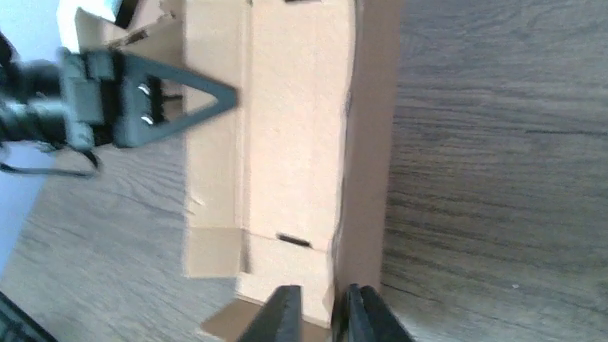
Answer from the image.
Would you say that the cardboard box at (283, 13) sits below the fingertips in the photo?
no
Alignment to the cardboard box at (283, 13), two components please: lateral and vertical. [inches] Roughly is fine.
left by 1 and up by 2
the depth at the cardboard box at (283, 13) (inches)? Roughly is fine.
10
